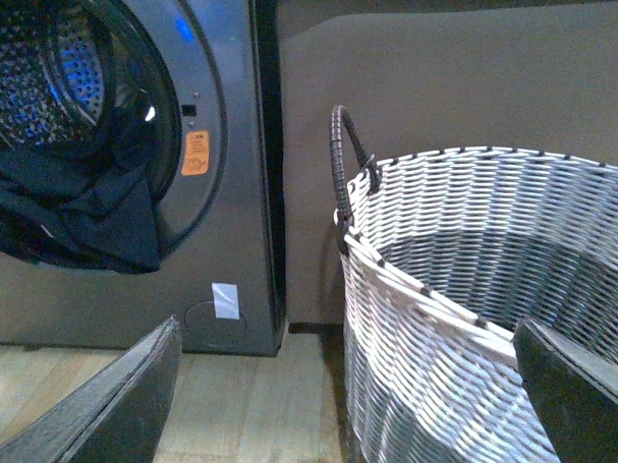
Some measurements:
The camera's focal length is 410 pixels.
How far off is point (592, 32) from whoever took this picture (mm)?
roughly 368 mm
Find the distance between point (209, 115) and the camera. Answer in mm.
roughly 428 mm
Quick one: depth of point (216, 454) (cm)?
roughly 59.3 cm
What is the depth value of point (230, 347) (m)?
roughly 0.590 m
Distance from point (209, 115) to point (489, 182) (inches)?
roughly 12.4 in
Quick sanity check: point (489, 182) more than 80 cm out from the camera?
no
